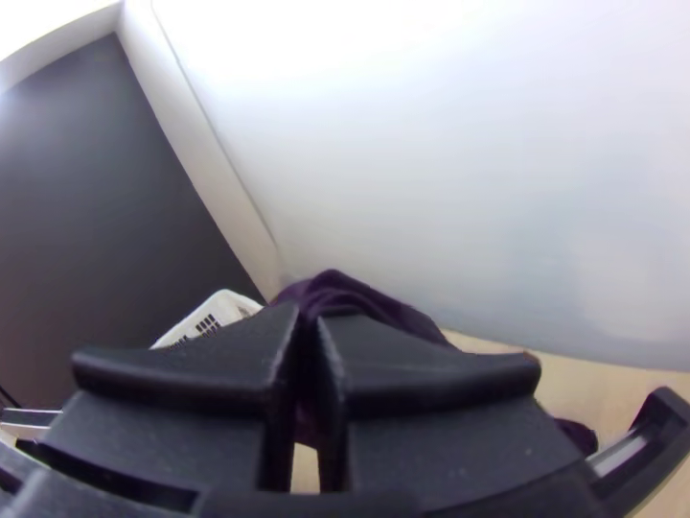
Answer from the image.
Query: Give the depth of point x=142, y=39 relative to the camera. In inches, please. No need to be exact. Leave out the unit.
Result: 38
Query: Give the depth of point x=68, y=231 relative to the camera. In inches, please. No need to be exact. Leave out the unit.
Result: 45
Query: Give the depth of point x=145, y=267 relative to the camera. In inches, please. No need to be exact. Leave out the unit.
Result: 56
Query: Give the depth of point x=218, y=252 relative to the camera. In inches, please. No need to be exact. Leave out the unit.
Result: 67
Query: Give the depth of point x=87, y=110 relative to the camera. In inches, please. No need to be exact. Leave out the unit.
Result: 44
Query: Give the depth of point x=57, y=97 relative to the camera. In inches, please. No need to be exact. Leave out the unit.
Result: 38
